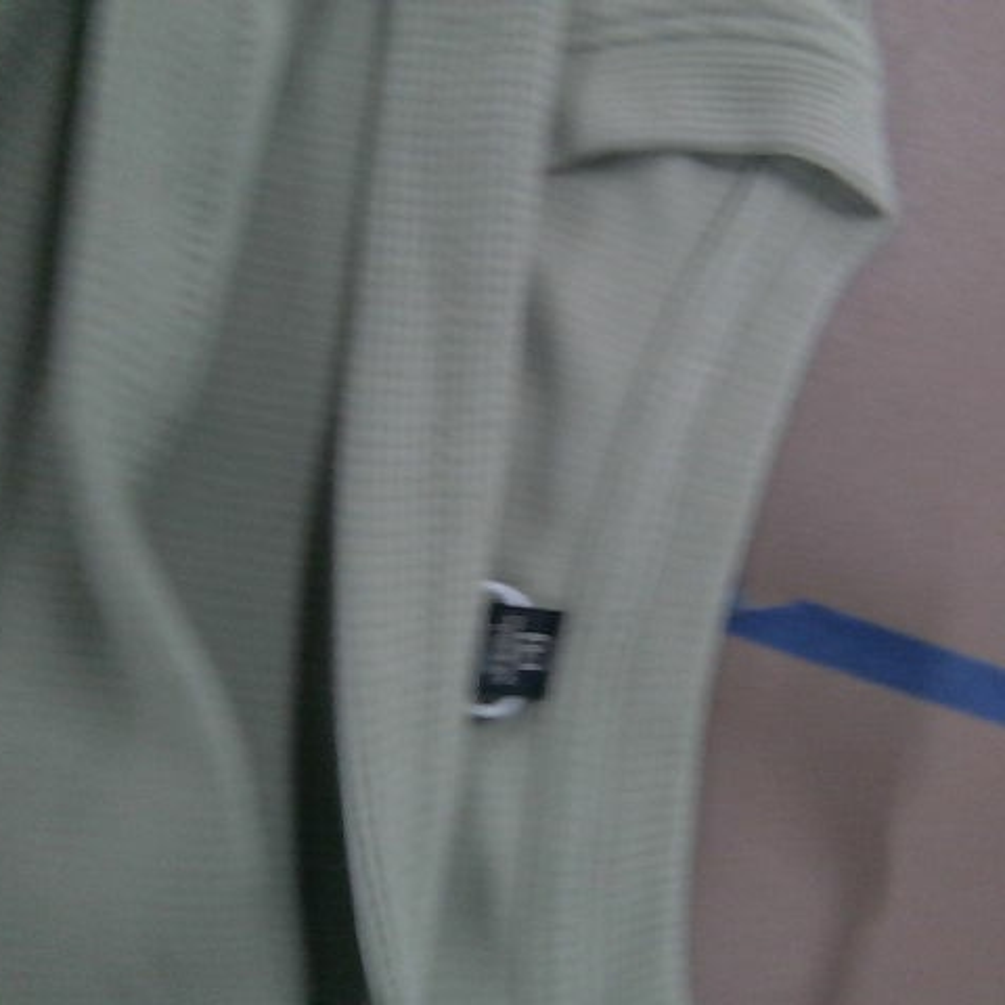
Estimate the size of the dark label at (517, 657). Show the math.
Actual size: about 1.4 cm
Edges: (511, 697), (526, 608)
Size in the image = sqrt((526 - 511)^2 + (697 - 608)^2) = 90 px
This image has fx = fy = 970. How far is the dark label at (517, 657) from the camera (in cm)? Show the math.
Distance from the camera = focal length * actual size / size in the image = 970 * 1.4 / 90 = 15.1 cm
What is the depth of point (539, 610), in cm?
15.0
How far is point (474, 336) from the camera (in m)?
0.150
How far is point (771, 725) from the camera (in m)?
0.167
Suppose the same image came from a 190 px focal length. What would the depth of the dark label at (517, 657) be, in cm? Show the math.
Distance from the camera = focal length * actual size / size in the image = 190 * 1.4 / 90 = 3.0 cm
